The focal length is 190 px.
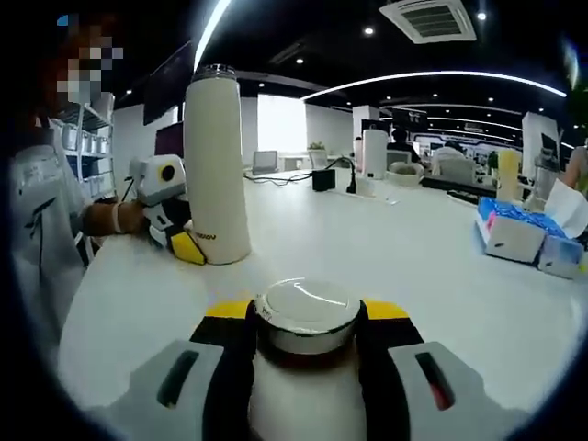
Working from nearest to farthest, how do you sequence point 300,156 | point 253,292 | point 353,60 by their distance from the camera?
point 253,292 < point 353,60 < point 300,156

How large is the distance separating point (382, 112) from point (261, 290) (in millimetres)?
6573

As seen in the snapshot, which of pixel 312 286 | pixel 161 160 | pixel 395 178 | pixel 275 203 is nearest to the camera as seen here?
pixel 312 286

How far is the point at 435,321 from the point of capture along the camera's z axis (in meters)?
0.103

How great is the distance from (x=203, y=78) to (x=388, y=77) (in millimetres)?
4362

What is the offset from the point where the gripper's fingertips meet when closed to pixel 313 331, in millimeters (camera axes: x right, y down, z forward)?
(-7, 0, -47)

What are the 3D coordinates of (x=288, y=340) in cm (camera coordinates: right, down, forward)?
(-0.8, 6.2, 8.0)

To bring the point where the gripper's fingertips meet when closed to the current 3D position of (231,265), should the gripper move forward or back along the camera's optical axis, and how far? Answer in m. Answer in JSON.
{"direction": "forward", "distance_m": 0.064}

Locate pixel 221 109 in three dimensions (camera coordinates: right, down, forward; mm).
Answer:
(-78, -98, 151)

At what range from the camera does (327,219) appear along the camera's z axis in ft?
1.085

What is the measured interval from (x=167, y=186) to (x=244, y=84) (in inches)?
205.79

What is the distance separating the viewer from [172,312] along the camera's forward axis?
0.116 m

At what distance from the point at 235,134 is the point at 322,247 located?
16.0 cm

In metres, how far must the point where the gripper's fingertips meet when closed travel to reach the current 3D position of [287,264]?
0.076

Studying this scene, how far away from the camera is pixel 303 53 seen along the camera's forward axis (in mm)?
2815

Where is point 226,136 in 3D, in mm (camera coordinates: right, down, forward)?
(-74, -74, 163)

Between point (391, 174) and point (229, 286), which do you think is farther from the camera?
point (391, 174)

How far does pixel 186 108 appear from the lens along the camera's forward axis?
0.145 meters

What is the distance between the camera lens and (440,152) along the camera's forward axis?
1574 mm

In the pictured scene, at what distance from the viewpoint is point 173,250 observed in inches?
8.46

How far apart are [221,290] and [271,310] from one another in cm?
8.3

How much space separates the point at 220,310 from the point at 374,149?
820mm

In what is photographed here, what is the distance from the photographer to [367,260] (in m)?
0.197

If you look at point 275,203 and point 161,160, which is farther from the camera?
point 275,203

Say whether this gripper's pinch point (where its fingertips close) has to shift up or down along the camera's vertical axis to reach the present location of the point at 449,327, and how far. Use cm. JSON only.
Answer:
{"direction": "down", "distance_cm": 2.7}

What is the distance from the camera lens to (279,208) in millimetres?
400

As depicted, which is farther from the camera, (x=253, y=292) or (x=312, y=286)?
(x=253, y=292)
